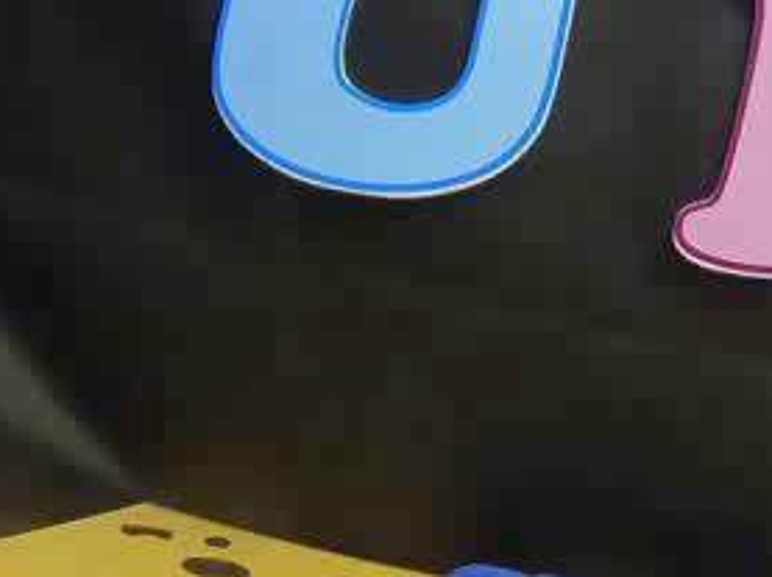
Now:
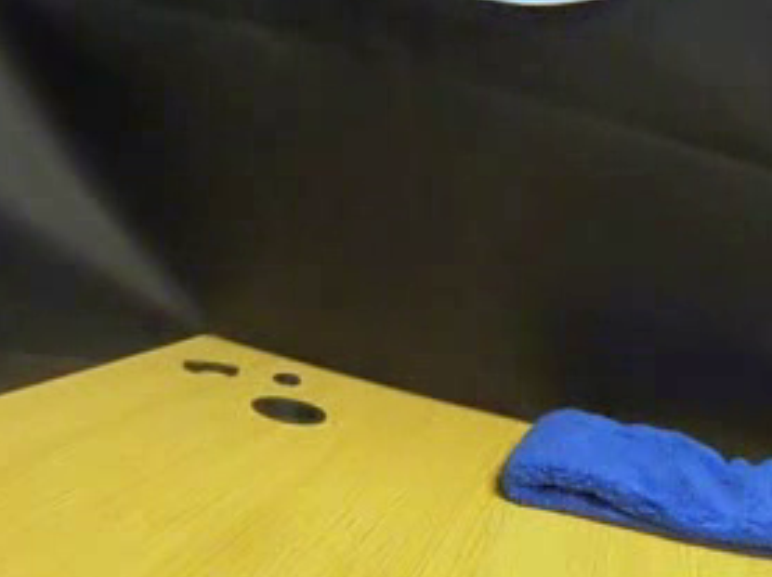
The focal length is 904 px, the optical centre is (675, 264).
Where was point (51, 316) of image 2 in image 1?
[0, 482]
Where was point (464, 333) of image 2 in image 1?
[373, 497]
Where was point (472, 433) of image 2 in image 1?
out of view
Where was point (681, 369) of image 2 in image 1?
[577, 522]
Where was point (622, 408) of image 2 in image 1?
[528, 561]
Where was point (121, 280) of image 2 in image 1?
[63, 452]
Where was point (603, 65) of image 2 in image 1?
[475, 251]
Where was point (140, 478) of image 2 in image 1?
out of view
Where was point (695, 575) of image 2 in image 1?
out of view
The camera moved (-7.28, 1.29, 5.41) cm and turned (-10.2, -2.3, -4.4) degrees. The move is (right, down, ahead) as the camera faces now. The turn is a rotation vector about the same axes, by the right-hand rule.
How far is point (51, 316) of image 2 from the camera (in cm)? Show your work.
Same point in image 1: (0, 482)
Lens distortion: too large to triangulate
Depth by eye ≈ 62.4 cm
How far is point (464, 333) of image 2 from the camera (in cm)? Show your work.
Same point in image 1: (373, 497)
Lens distortion: too large to triangulate
Depth by eye ≈ 72.6 cm
